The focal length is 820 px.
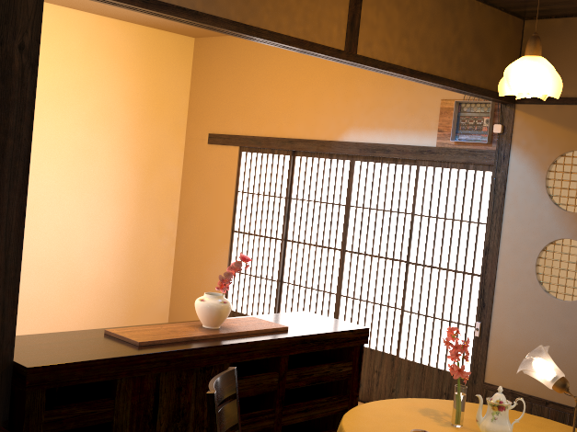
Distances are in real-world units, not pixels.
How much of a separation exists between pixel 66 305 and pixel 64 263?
0.40 meters

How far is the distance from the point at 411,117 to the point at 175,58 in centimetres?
275

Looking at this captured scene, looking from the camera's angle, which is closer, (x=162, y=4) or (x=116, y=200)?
(x=162, y=4)

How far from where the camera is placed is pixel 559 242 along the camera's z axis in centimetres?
685

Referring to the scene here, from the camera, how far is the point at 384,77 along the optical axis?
6.63m

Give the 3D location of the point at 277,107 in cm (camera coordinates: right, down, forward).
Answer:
(-10, -99, 741)

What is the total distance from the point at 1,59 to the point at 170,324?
1.65 m

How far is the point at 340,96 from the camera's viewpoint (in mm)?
6930

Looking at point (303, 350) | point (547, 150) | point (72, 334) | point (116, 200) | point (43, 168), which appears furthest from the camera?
point (116, 200)

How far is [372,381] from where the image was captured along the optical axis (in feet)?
22.0

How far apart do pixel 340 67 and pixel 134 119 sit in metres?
2.11

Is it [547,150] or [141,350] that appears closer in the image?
[141,350]

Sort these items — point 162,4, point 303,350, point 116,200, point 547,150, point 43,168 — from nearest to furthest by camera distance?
point 162,4 → point 303,350 → point 547,150 → point 43,168 → point 116,200

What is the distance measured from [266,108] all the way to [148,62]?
4.22 feet

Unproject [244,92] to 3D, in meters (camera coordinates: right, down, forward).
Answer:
(-0.42, -1.17, 7.70)

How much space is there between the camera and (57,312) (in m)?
7.37

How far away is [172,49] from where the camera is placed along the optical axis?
8.01m

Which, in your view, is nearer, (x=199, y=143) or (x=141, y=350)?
(x=141, y=350)

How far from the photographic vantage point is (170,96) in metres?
8.05

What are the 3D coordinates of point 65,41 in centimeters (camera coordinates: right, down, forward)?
(-197, -155, 711)

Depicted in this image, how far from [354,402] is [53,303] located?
365 cm

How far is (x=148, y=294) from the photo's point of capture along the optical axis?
8.13 m

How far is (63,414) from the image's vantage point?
3241 mm
